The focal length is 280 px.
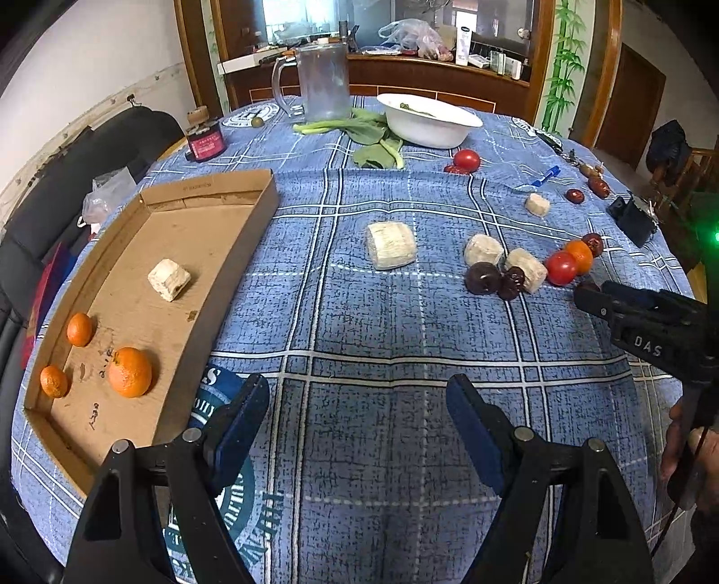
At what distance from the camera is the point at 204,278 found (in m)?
0.204

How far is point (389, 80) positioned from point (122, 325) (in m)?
0.958

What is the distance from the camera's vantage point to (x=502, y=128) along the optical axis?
1.311ft

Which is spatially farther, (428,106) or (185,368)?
(428,106)

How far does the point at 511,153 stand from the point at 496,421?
0.425 meters

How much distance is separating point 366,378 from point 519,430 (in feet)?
0.331

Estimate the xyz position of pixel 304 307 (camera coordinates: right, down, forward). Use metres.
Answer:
(-0.037, 0.004, 0.187)

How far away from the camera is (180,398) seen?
13.0 centimetres

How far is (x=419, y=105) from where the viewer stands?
346 millimetres

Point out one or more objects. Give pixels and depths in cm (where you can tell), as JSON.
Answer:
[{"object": "largest", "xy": [130, 372], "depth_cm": 13.0}, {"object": "red jar", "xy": [206, 143], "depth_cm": 32.7}, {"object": "clear pitcher", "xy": [324, 81]}, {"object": "cardboard tray", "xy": [216, 252], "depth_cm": 22.1}, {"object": "pale chunk", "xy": [169, 280], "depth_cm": 17.5}]

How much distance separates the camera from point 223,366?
6.45 inches

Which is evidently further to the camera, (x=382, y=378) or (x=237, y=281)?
(x=237, y=281)

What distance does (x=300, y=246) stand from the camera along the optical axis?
22.3cm

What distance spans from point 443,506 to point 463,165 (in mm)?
337

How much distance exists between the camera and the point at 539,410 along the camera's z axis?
0.458 feet

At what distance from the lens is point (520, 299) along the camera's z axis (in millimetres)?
189

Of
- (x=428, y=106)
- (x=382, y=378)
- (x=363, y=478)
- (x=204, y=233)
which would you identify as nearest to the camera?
(x=363, y=478)

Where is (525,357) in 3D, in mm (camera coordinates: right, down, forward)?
(115, 38, 162)
